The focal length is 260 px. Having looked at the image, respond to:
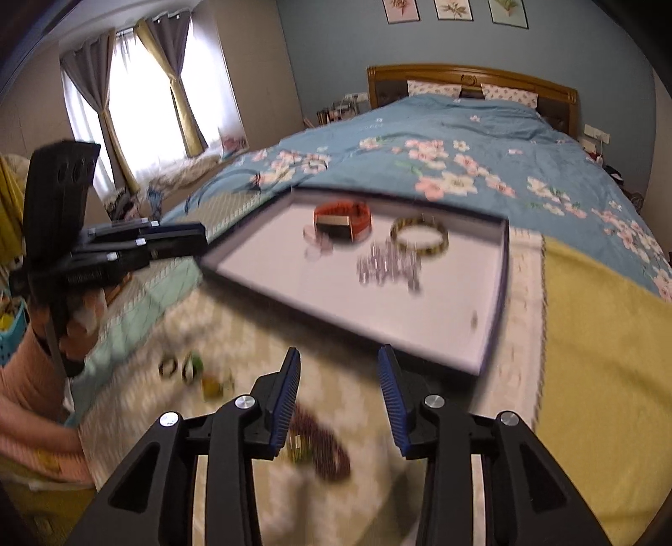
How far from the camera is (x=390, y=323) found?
194mm

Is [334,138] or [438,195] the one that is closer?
[438,195]

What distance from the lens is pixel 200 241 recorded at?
0.537 ft

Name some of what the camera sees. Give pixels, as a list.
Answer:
- orange watch [345,216]
- clear bead bracelet [389,267]
- yellow cloth [588,336]
- dark bead bracelet [324,441]
- amber bangle [420,235]

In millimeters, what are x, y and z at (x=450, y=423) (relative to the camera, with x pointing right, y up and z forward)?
(34, -40, 65)

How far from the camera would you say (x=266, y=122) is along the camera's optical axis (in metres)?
2.155

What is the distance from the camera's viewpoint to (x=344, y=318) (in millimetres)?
206

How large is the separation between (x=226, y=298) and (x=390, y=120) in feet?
4.688

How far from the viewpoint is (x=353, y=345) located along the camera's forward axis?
0.176 m

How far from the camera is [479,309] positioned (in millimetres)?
187

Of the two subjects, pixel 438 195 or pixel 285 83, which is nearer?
pixel 438 195

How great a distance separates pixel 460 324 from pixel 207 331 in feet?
0.722

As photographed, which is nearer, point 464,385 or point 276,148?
point 464,385

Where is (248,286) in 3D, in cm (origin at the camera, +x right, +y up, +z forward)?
(-7.4, 0.4, 20.6)

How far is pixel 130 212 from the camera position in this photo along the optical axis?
1.478 meters

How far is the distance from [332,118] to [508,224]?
246.0cm

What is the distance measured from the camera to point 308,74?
2032mm

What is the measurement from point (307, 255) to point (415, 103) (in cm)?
185.6
